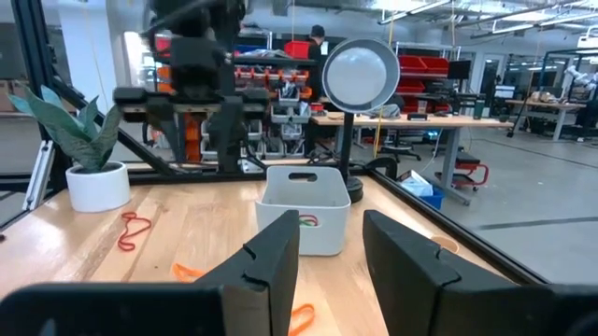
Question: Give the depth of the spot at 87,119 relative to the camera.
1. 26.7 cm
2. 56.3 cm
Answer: 2

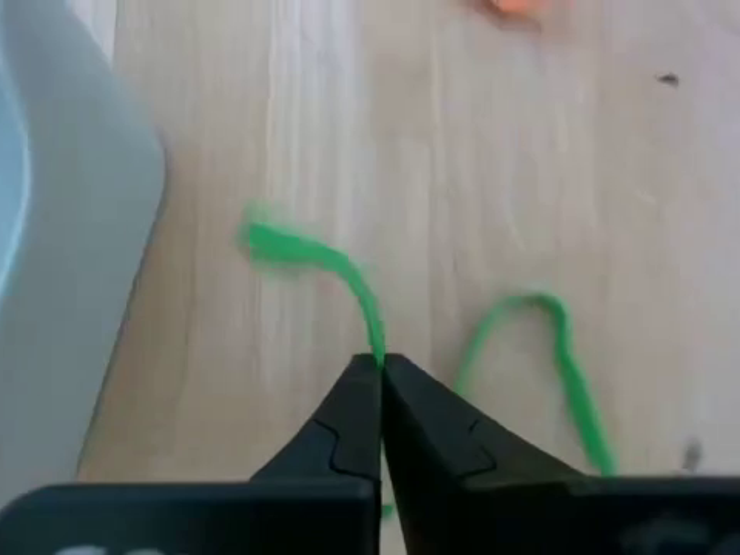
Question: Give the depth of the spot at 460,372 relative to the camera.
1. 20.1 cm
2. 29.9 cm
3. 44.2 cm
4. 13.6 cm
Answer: 4

